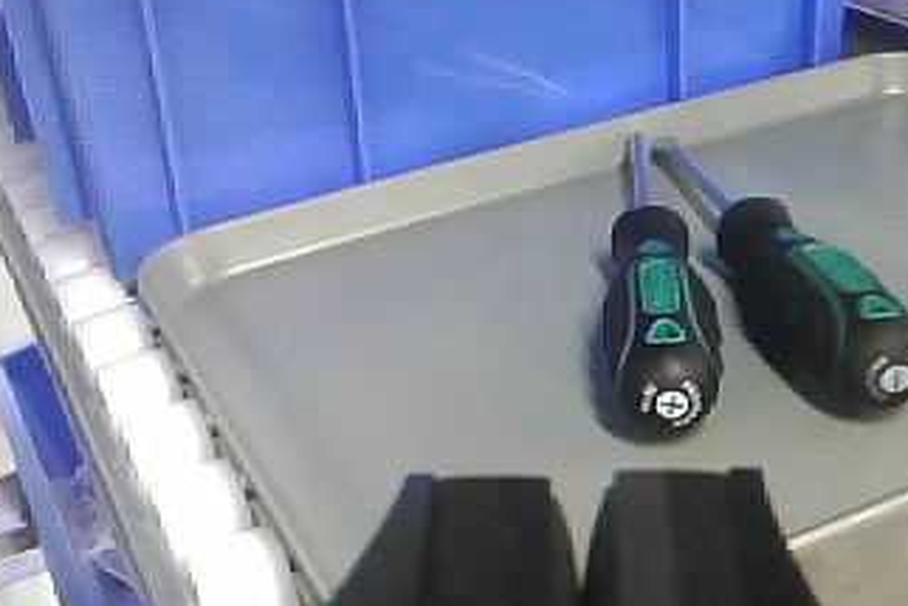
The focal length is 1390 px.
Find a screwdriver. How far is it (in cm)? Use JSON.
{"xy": [821, 319], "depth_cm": 35.8}
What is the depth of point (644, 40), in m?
0.538
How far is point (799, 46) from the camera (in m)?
0.575
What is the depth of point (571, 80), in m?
0.529
